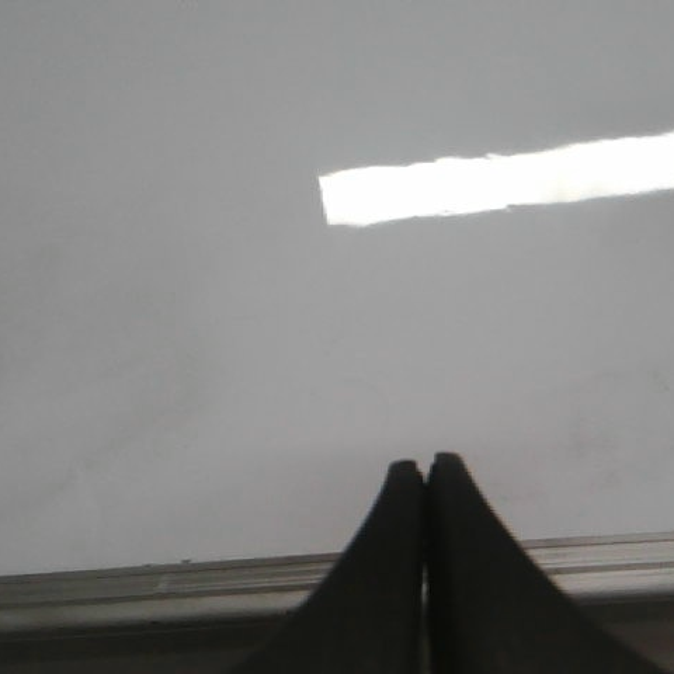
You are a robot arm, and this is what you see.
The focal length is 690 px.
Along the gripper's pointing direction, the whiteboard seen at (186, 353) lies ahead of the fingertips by 15cm.
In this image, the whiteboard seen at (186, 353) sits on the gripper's left.
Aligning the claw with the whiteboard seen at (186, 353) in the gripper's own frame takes 9cm to the left and 3cm down.
